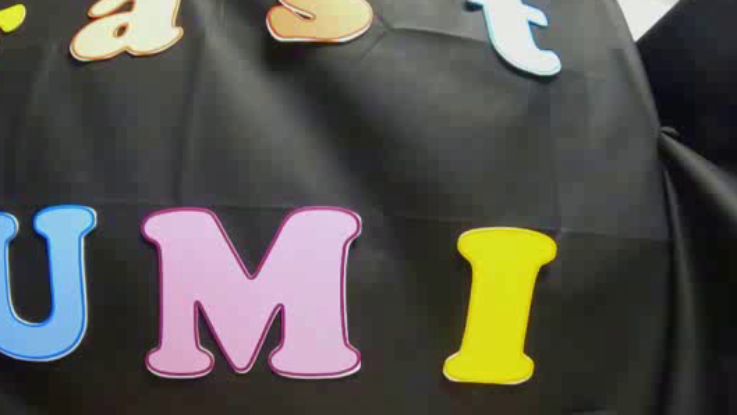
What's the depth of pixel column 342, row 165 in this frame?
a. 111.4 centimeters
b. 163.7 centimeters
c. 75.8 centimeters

c.

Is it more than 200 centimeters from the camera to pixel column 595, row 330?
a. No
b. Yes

a.

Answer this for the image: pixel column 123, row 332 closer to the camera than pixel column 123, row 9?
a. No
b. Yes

b.

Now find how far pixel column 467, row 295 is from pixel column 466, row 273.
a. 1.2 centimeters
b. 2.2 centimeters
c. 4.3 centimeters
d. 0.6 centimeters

c.

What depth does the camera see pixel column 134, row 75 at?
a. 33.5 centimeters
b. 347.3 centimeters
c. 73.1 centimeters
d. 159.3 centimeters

c.

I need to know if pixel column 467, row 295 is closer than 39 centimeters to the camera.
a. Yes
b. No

b.

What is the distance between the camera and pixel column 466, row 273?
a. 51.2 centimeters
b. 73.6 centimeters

b.

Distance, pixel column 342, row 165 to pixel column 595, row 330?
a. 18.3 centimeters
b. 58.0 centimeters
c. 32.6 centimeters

b.

